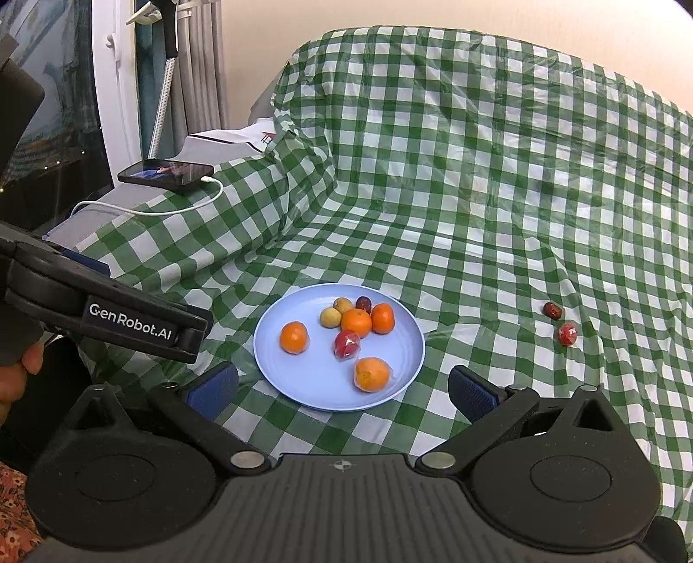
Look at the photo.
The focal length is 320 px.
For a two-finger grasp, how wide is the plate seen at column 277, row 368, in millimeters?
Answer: 200 millimeters.
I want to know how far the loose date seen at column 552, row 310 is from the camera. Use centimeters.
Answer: 42.7 centimeters.
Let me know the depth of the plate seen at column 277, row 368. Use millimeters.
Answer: 357 millimeters.
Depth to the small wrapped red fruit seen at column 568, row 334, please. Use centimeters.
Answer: 37.8 centimeters.
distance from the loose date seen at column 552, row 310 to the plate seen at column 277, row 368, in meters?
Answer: 0.411 meters.
